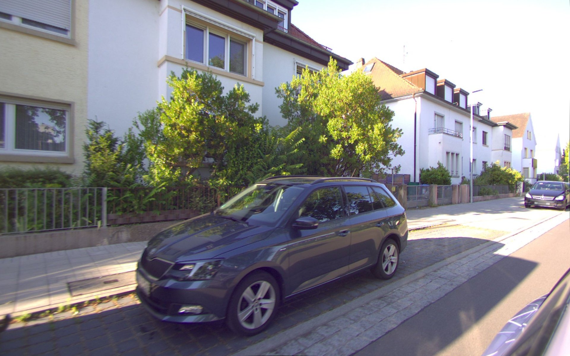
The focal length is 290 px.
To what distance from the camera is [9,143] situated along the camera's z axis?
7.20m

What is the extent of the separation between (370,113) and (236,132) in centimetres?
479

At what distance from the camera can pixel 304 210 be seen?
457 centimetres

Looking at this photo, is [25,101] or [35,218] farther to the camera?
[25,101]

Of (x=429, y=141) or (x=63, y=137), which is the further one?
(x=429, y=141)

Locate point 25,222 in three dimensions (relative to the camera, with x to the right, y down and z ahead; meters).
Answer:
(-4.48, 0.82, 5.17)

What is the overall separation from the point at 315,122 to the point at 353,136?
4.79 ft

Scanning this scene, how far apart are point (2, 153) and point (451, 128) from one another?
2741 cm

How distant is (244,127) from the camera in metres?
7.78

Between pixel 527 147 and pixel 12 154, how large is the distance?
55.6m

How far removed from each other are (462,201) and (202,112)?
16.8 metres

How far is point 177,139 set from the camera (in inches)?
256

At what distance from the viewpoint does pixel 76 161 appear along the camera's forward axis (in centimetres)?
789

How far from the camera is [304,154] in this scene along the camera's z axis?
9.67 m

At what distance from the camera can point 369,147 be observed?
32.8ft

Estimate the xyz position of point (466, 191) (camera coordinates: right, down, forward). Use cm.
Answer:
(1182, 105, 1879)

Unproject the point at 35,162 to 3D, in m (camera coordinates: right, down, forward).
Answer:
(-6.15, -0.29, 7.38)

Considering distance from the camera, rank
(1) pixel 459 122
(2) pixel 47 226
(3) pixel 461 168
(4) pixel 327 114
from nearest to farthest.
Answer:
(2) pixel 47 226 < (4) pixel 327 114 < (3) pixel 461 168 < (1) pixel 459 122

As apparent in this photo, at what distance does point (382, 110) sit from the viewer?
1087 cm

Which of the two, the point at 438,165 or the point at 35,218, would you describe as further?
the point at 438,165

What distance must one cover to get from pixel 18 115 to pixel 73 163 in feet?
5.51

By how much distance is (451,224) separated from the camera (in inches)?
381

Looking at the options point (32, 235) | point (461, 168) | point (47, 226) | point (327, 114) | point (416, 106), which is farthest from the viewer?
point (461, 168)
